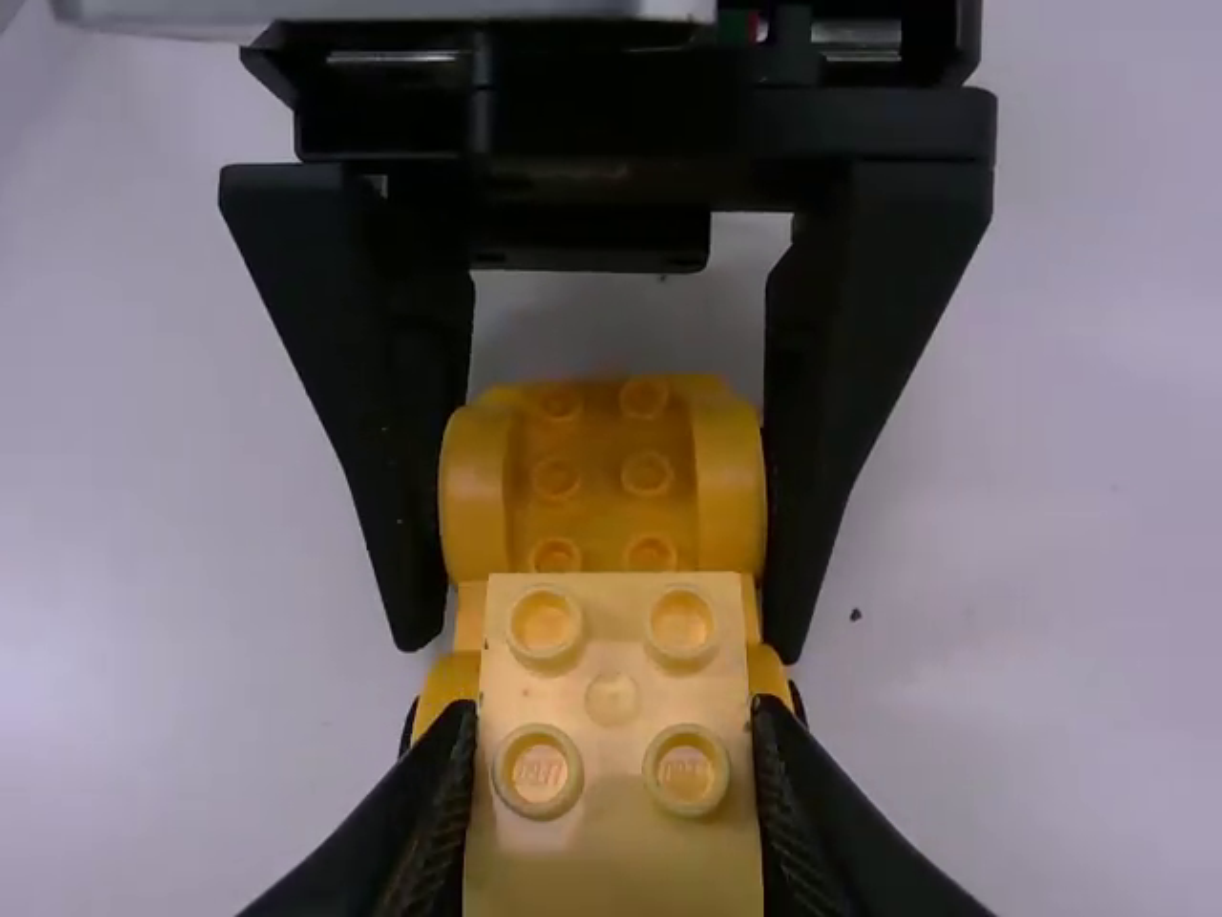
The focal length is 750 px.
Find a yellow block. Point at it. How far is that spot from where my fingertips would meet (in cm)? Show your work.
Where the fingertips would meet: at (618, 741), depth ~ 9.5 cm
Yellow block: at (613, 810), depth ~ 8.0 cm
Forward = object depth - fingertip depth = 8.0 - 9.5 = -1.5 cm
Right of the fingertips ~ -0.1 cm
Down from the fingertips ~ 0.2 cm
Total distance = sqrt(forward**2 + right**2 + down**2) = sqrt((-1.5)**2 + (-0.1)**2 + 0.2**2) = 1.5 cm
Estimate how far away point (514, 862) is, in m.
0.08
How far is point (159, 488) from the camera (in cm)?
16.3
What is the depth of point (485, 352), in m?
0.18
